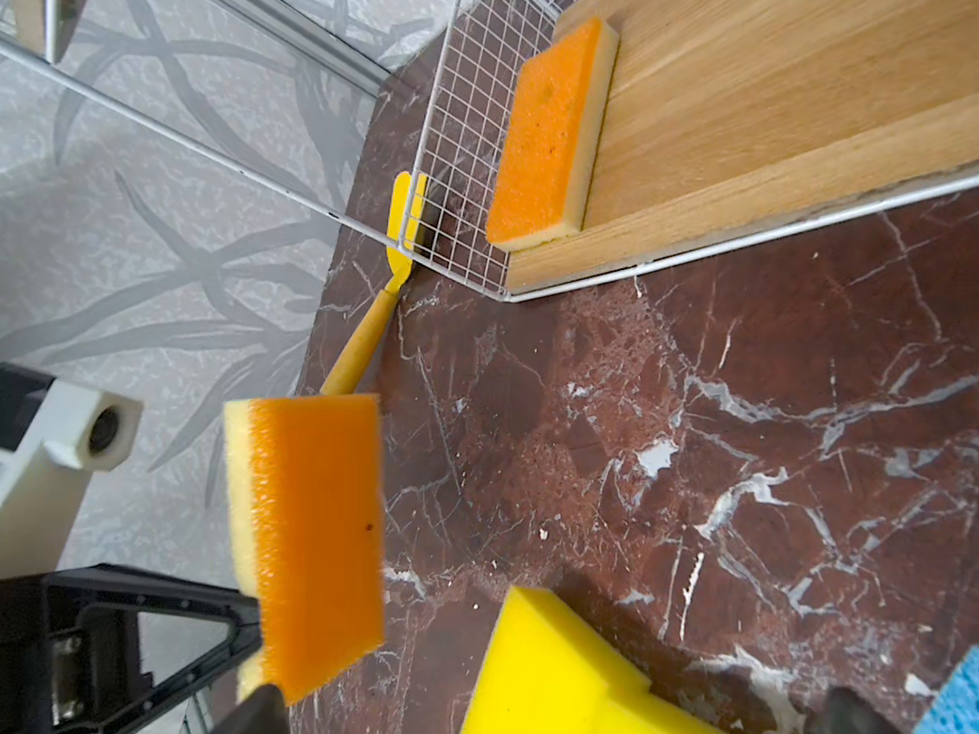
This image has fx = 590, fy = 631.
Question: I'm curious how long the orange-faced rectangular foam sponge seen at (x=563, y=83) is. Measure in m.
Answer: 0.123 meters end to end.

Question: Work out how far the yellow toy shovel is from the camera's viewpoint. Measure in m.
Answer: It's 0.509 meters away.

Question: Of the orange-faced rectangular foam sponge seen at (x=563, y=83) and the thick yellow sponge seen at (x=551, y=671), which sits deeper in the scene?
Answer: The orange-faced rectangular foam sponge is more distant.

